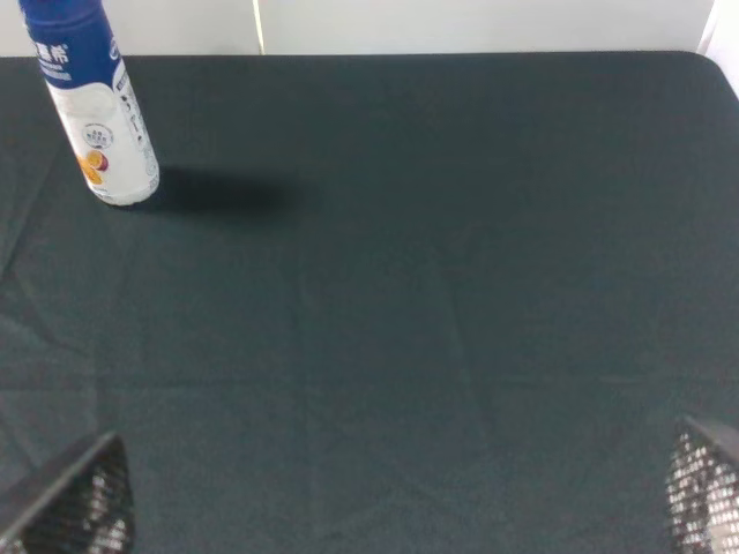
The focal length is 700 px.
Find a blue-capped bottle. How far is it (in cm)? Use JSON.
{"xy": [91, 110], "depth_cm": 44.6}
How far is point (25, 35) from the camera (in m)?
0.628
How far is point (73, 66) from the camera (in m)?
0.420
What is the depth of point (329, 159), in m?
0.553
